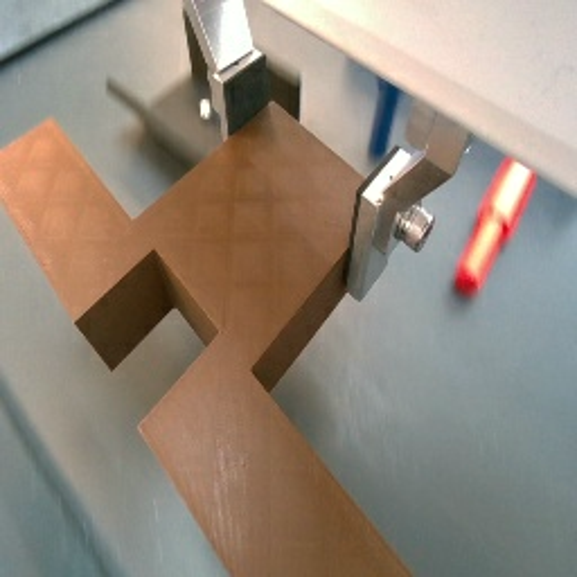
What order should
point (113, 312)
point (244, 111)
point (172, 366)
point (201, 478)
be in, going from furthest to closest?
point (172, 366) > point (244, 111) > point (113, 312) > point (201, 478)

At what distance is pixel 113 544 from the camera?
0.166 meters

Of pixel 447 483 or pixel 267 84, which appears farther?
pixel 447 483

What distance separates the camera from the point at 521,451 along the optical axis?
0.186m

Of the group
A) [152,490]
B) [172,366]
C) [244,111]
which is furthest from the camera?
[172,366]

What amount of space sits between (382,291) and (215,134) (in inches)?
6.38

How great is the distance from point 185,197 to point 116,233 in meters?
0.027

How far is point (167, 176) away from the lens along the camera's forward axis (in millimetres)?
271

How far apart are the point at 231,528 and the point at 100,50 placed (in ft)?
1.244

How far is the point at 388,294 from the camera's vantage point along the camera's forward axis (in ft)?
0.749

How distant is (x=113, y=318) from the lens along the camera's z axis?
0.125 m

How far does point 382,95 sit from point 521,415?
17.8cm

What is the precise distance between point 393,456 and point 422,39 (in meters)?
0.161

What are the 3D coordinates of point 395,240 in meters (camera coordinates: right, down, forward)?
(0.039, -0.012, 0.121)

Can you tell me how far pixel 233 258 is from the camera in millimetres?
125

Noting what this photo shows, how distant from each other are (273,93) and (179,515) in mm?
219

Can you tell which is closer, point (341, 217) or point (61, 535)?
point (341, 217)

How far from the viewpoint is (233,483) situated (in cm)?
9.4

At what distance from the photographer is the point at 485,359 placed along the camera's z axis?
0.686 feet

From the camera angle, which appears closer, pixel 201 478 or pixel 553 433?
pixel 201 478

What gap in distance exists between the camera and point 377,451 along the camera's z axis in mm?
186

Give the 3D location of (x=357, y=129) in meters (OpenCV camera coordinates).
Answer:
(0.064, -0.101, 0.299)

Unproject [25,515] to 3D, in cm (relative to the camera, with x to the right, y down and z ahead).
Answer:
(-11.5, 7.6, 15.6)
